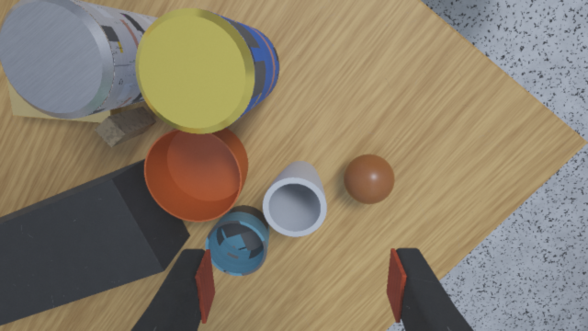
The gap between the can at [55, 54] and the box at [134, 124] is 11mm.
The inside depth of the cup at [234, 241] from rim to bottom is 34mm.
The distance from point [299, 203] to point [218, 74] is 155mm.
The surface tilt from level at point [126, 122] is 90°.
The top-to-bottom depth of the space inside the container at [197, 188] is 37mm.
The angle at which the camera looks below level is 72°.
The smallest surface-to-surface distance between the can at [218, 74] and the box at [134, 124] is 61mm.
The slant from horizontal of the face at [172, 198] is 87°.
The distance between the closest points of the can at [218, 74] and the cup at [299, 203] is 54mm.
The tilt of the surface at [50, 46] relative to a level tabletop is 0°.
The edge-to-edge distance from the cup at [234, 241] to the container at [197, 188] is 6mm.
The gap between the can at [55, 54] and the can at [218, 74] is 12mm.
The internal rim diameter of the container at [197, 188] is 80mm.
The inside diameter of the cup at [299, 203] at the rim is 39mm.
